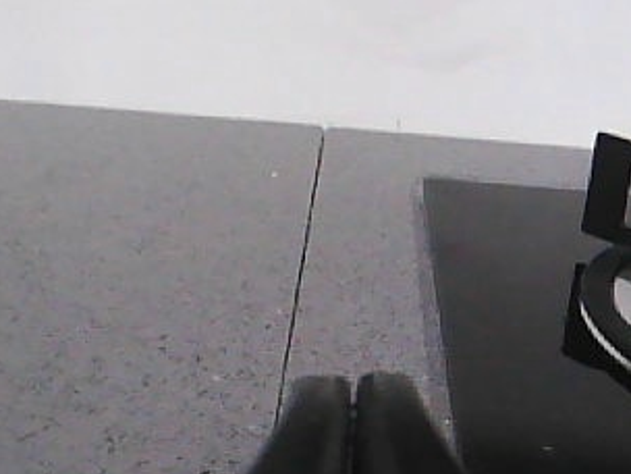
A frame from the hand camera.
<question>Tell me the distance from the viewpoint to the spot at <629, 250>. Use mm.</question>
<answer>472 mm</answer>
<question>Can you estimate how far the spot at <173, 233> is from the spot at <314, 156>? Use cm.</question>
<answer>14.6 cm</answer>
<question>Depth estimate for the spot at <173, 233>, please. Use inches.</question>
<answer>19.6 in</answer>
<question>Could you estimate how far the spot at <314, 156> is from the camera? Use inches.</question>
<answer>24.3 in</answer>
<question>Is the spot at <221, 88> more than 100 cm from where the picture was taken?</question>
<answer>no</answer>
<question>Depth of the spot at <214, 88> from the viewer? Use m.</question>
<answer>0.676 m</answer>
